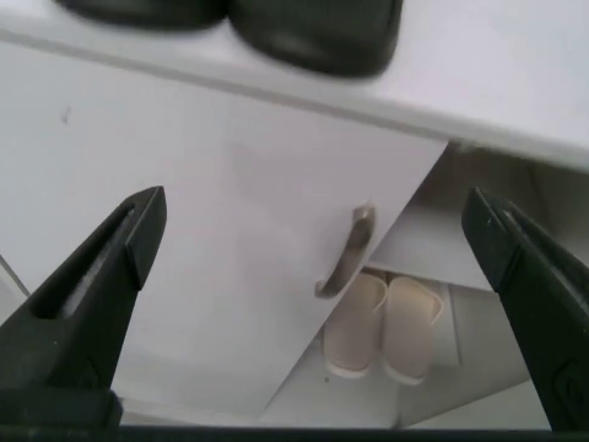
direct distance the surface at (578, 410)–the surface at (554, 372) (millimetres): 9
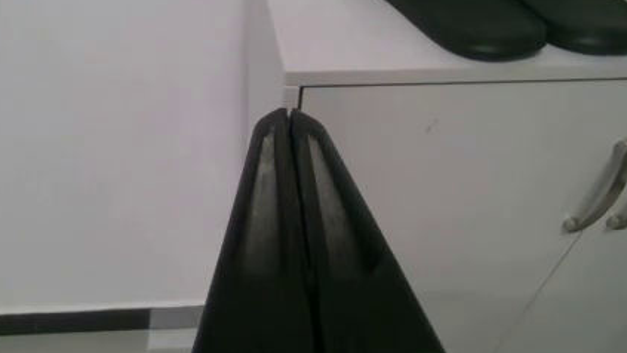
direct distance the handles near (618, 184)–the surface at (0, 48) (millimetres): 553
